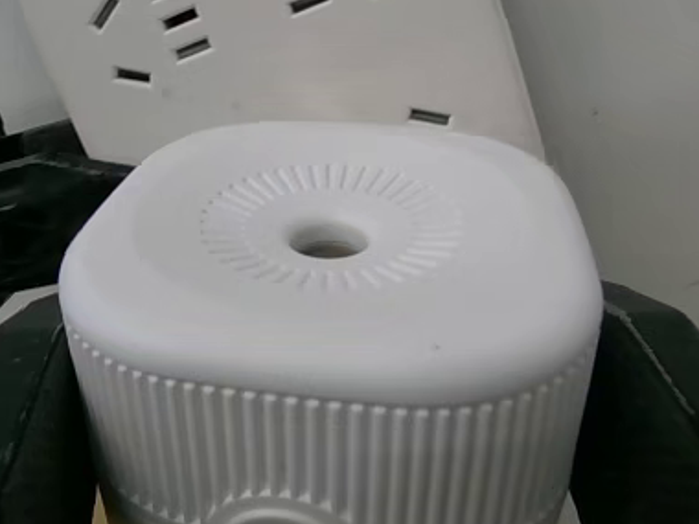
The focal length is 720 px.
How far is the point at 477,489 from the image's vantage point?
0.068 m

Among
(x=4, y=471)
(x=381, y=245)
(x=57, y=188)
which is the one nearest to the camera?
(x=4, y=471)

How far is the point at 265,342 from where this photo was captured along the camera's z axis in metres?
0.063

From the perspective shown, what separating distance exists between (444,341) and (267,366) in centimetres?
1.5

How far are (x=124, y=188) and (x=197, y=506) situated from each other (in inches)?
1.65

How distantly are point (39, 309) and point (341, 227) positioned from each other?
0.037 m

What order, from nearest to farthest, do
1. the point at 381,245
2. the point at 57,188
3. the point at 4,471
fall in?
the point at 4,471 < the point at 381,245 < the point at 57,188

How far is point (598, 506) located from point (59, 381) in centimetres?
6.0

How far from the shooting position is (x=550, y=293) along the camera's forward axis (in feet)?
0.232

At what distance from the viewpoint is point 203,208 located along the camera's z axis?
0.279 ft

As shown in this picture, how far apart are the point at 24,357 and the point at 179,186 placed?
0.029 meters

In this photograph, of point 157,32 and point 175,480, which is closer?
point 175,480

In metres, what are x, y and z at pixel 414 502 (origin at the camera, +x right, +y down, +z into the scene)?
(0.006, 0.022, 0.066)

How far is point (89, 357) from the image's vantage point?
6.7cm

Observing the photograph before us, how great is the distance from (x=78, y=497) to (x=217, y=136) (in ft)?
0.173

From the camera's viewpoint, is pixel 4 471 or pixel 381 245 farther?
pixel 381 245

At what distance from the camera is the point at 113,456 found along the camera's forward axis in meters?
0.072

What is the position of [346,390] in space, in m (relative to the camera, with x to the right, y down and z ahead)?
(0.000, 0.011, 0.062)

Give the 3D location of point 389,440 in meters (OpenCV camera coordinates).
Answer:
(0.003, 0.015, 0.063)

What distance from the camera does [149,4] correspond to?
13.3cm

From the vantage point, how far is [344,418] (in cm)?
6.3

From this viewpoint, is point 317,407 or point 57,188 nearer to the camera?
point 317,407

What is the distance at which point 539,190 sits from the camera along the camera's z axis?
90mm
